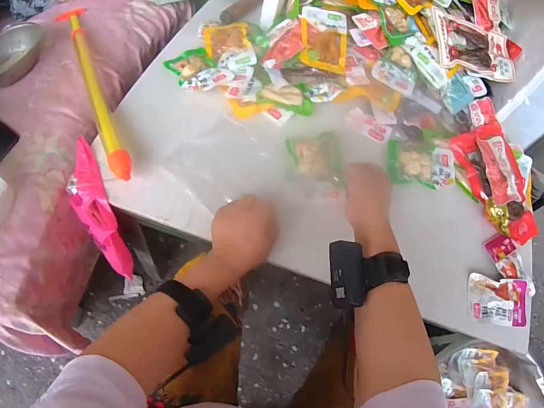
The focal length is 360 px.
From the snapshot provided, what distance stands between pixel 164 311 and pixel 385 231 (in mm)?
265

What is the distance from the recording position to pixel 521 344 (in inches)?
19.13

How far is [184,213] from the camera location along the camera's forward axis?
468 millimetres

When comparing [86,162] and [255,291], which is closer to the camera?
[86,162]

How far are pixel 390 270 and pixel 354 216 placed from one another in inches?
3.54

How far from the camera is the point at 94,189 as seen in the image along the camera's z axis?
0.466 meters

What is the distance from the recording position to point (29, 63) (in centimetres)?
60.6

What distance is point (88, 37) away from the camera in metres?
0.659

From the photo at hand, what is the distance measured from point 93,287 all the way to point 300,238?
0.634m

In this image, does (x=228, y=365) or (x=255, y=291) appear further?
(x=255, y=291)

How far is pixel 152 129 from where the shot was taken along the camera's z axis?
52.7cm

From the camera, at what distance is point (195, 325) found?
36.2 cm

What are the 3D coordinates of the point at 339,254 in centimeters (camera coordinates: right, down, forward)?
(7.2, 5.3, 37.4)

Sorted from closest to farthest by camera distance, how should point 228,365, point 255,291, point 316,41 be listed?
point 228,365 → point 316,41 → point 255,291

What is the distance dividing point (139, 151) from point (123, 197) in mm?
78

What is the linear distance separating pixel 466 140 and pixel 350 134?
0.755ft

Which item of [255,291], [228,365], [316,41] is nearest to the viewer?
[228,365]

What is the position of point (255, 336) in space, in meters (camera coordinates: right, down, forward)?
(-0.040, 0.324, 0.837)

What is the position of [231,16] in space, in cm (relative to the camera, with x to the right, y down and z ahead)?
(-8.0, -38.5, 65.9)

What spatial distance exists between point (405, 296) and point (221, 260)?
20.8 cm

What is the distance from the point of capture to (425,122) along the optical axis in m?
0.611

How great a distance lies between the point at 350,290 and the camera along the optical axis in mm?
360
